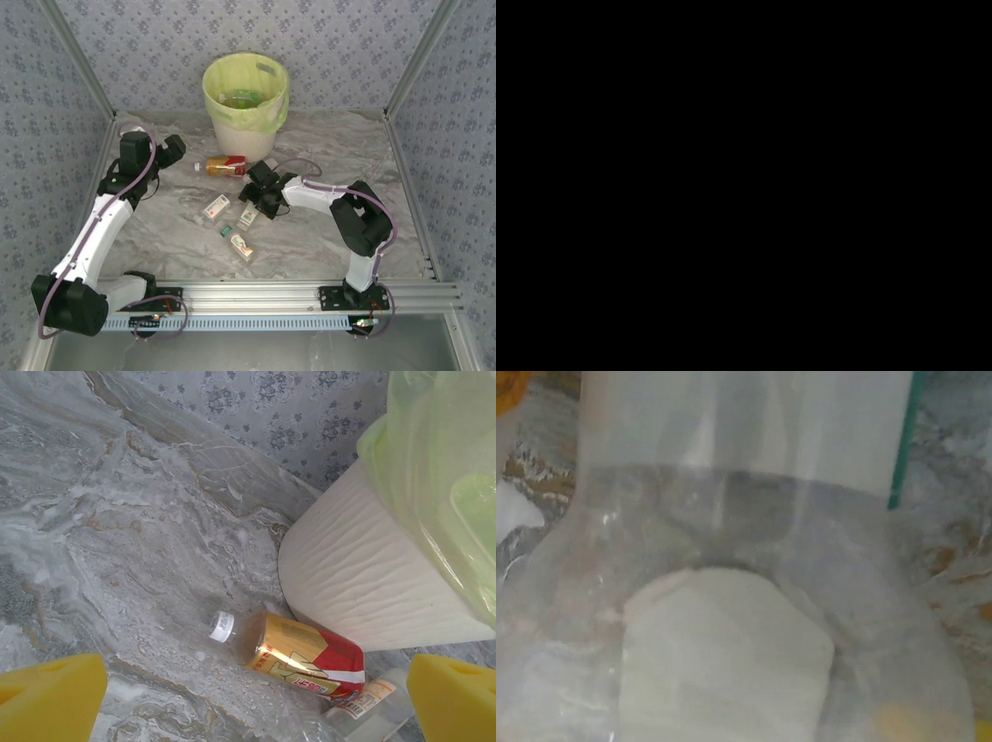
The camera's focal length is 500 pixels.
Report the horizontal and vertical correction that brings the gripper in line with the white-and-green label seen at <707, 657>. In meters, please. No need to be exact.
0.00 m right, 0.02 m up.
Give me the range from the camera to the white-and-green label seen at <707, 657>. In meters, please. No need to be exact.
0.08 m.
